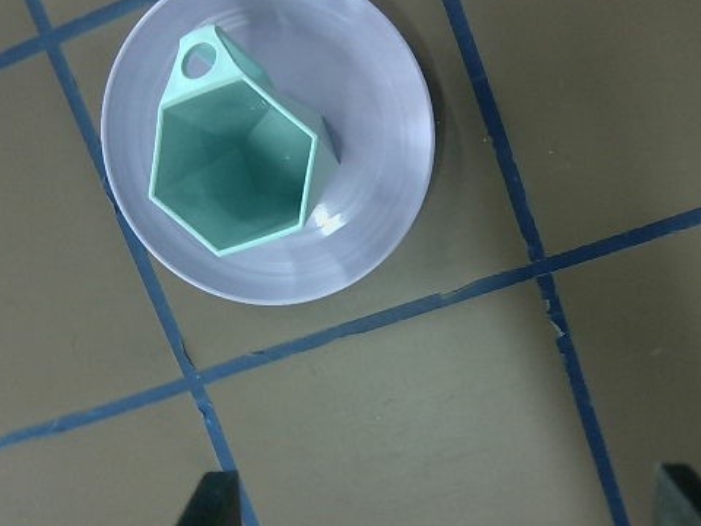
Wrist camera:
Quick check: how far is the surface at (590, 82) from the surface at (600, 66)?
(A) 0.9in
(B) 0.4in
B
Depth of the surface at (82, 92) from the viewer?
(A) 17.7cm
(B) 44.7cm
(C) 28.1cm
B
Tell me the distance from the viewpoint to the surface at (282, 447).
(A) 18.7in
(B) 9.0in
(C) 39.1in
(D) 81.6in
A
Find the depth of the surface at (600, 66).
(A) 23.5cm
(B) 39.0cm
B
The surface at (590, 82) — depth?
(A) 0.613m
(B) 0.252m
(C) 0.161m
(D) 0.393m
D
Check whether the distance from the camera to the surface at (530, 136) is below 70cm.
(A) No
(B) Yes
B
